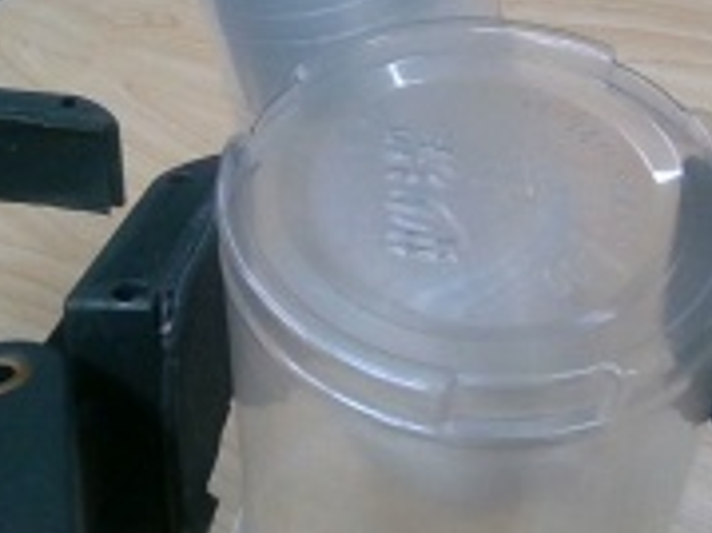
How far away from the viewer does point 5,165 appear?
0.18 metres

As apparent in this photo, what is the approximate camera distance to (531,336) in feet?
0.23

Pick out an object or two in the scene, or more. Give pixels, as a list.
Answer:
- single clear cup (471, 244)

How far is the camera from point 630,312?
0.07 metres

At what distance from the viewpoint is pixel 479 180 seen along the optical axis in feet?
0.27

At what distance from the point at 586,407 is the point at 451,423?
1.1 cm

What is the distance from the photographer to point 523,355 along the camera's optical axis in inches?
2.77

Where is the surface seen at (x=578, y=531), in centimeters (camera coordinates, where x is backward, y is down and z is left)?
(-7.9, 2.3, -2.0)

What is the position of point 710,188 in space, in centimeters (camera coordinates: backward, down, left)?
(-8.1, -0.7, -3.3)

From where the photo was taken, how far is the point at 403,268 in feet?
0.25

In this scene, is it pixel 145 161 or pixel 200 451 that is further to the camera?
pixel 145 161

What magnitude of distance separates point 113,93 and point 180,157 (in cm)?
7.9

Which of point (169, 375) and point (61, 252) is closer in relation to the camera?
point (169, 375)

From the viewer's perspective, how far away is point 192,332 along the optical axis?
77 mm

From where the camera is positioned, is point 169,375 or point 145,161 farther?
point 145,161

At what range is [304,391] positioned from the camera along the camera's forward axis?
0.07 m

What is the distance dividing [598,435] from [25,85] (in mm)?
453

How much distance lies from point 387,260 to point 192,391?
21mm
